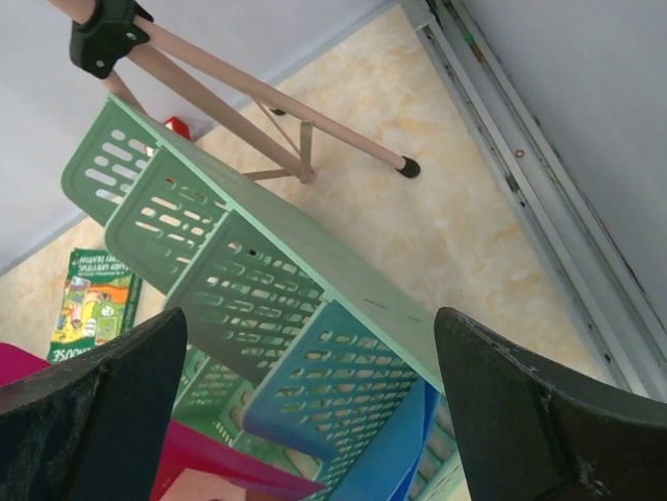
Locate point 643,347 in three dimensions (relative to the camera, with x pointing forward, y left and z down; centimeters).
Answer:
(40.5, -27.7, 8.6)

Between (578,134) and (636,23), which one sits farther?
(578,134)

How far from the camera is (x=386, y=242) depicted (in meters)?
0.50

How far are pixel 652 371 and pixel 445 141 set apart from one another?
29.2 cm

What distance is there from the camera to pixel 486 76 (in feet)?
1.73

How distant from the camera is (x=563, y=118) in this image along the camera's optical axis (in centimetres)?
40.9

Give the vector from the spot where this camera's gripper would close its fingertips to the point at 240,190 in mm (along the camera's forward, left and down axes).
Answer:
(142, 53, -60)

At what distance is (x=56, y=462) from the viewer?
0.235ft

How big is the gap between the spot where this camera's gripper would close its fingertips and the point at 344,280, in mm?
100

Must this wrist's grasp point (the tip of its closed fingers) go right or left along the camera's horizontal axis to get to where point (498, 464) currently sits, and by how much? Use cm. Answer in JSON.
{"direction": "right", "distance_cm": 4.4}

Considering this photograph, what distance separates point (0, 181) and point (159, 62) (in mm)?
516

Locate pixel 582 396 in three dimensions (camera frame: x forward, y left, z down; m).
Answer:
(0.078, -0.043, 0.025)

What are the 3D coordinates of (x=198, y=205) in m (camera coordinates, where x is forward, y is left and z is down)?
(0.332, 0.100, -0.034)

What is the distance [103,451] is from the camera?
0.09m

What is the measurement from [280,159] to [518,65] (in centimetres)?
26.4

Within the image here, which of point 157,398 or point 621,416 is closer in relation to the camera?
point 621,416

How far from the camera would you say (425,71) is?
0.53 m

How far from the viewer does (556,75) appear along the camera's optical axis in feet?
1.22

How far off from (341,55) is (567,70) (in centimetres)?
32.3

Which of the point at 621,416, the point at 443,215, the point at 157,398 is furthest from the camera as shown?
the point at 443,215

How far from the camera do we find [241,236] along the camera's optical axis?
0.26m

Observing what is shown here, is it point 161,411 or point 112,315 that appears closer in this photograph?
point 161,411

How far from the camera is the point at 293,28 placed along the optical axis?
1.963 feet

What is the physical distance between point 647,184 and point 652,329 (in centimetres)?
17.4

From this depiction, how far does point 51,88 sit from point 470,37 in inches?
20.97

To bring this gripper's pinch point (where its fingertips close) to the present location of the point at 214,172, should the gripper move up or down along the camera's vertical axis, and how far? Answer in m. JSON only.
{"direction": "up", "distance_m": 0.071}

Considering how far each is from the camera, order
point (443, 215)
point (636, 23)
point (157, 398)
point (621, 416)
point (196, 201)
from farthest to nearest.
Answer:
point (443, 215)
point (196, 201)
point (636, 23)
point (157, 398)
point (621, 416)
